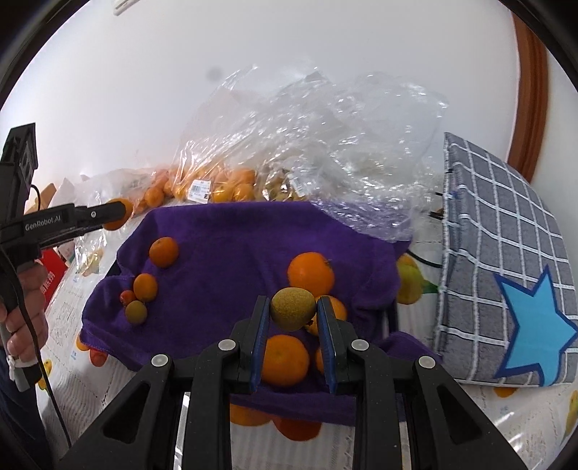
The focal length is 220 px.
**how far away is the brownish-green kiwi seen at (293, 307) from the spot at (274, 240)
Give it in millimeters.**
159 mm

